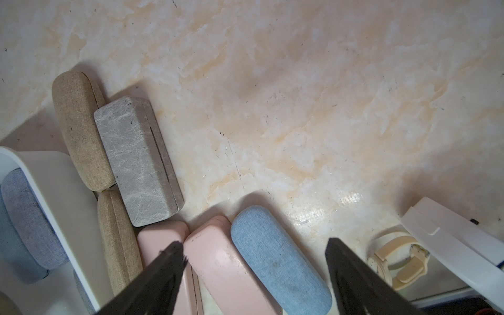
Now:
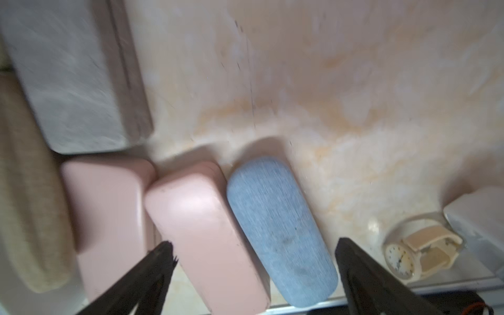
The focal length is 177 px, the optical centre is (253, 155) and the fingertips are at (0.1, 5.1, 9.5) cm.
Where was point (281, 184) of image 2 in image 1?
[263, 224]
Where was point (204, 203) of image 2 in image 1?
[218, 245]
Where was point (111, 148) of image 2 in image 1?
[162, 219]
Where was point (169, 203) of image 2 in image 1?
[197, 248]
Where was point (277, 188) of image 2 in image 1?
[260, 227]
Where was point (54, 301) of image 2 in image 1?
out of view
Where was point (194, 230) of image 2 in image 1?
[215, 266]
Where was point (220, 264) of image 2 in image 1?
[236, 291]
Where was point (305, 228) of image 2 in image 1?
[287, 253]
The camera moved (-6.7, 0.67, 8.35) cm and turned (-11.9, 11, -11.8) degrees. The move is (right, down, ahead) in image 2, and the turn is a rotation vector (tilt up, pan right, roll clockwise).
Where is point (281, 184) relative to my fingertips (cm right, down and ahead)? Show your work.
Match in image 1: (263, 224)
Lens distortion: small
Without the rotation = (263, 224) rotated by (11.9, -11, 11.8) degrees = (219, 182)
Disparity in x = 219 - 281 = -62 px
Pixels from centre = 219 - 253 = -34 px
Depth = (focal length · move right - pixels from centre · move ahead) / disparity = (177 · (-6.7) - (-34) · 8.35) / (-62) = (-1185.9 - (-283.9)) / (-62) = -902 / (-62) = 14.5 cm
Right of the camera = (x - centre x) · depth / focal length = (281 - 253) · 14.5 / 177 = 2.3 cm
Down from the camera = (y - centre y) · depth / focal length = (184 - 155) · 14.5 / 177 = 2.4 cm
Offset = (right, down, depth) - fingertips = (2.3, 2.4, 14.5) - (0.1, 5.1, 9.5) = (2.2, -2.7, 5.0) cm
Between the fingers? no
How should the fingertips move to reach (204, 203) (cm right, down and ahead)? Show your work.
Match in image 1: (218, 245)
Lens distortion: small
Without the rotation = (218, 245) rotated by (11.9, -11, 11.8) degrees = (171, 195)
Disparity in x = 171 - 204 = -33 px
Pixels from centre = 171 - 253 = -82 px
Depth = (focal length · move right - pixels from centre · move ahead) / disparity = (177 · (-6.7) - (-82) · 8.35) / (-33) = (-1185.9 - (-684.7)) / (-33) = -501.2 / (-33) = 15.2 cm
Right of the camera ≈ -4.2 cm
Down from the camera ≈ 3.9 cm
Offset = (right, down, depth) - fingertips = (-4.2, 3.9, 15.2) - (0.1, 5.1, 9.5) = (-4.3, -1.2, 5.7) cm
Between the fingers? no
